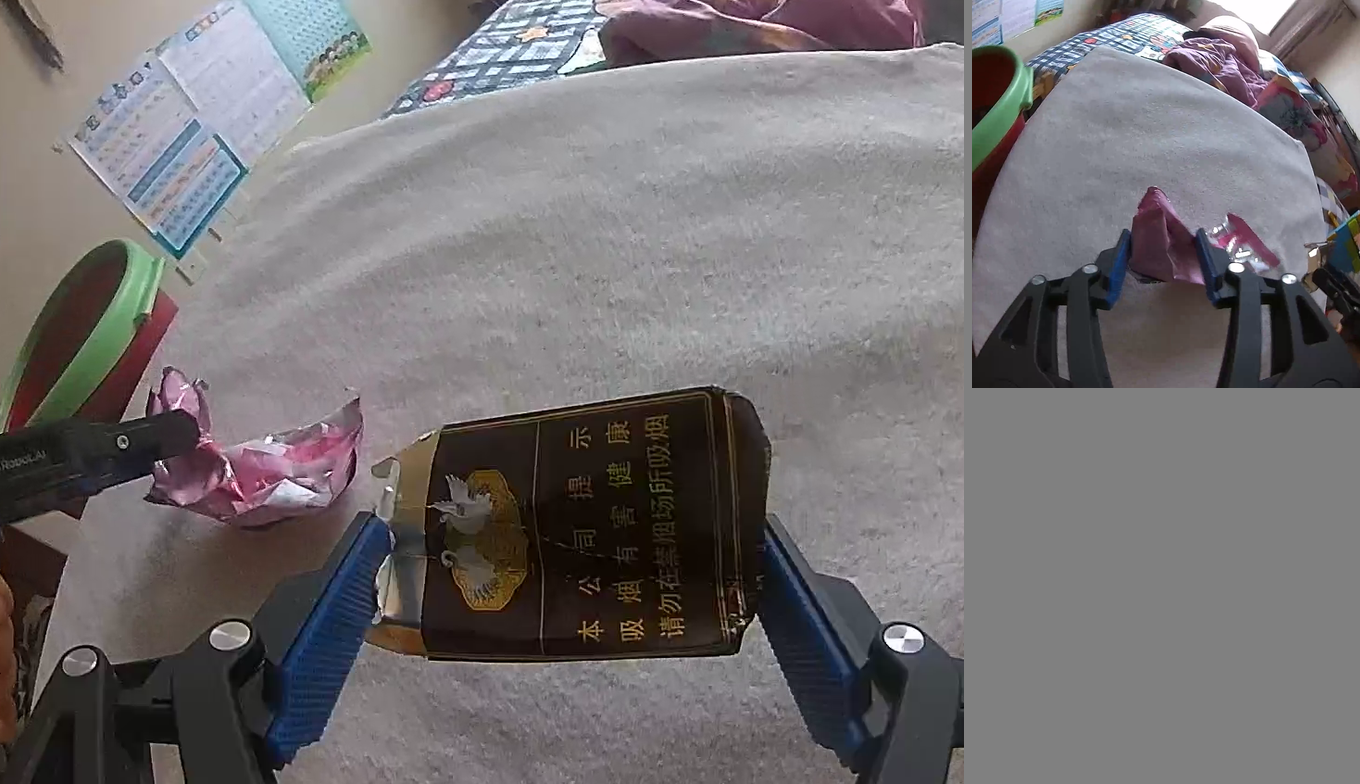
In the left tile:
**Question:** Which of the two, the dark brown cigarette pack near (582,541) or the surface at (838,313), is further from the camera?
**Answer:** The surface at (838,313).

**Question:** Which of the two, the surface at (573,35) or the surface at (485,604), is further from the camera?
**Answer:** The surface at (573,35).

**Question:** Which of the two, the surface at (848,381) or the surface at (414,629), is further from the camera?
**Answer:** The surface at (848,381).

